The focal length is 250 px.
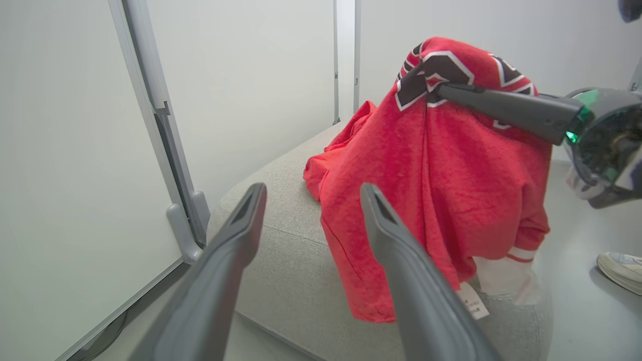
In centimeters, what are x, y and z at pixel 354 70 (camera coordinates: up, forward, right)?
(53.5, 127.7, 17.8)

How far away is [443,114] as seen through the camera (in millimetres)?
174

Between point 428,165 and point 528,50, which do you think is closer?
point 428,165

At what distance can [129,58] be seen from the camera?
0.512 m

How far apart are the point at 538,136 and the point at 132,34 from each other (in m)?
0.720

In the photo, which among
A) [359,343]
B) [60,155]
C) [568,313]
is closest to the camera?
[359,343]

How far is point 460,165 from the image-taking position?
0.546 feet

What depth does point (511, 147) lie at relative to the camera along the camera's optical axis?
150 mm

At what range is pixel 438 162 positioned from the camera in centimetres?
17.6

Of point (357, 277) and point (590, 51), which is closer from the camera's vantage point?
point (357, 277)

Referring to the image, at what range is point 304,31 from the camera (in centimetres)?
106.3

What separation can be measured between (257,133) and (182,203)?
36.3cm

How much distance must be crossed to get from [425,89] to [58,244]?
67.0 cm

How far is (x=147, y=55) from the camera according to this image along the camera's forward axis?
0.548m

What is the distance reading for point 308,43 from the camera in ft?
3.639

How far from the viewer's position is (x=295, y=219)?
0.393 meters

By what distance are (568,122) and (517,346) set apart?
0.264 m

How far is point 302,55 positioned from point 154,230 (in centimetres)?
88.5

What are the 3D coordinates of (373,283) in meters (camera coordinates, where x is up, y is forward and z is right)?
(-0.097, 0.214, 0.046)

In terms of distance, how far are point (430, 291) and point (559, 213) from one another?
1.168 meters

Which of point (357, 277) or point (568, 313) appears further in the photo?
point (568, 313)

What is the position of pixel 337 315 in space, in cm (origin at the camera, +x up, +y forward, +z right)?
(-20.4, 34.6, 2.4)

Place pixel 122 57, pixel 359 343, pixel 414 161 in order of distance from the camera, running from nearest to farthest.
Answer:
pixel 414 161
pixel 359 343
pixel 122 57
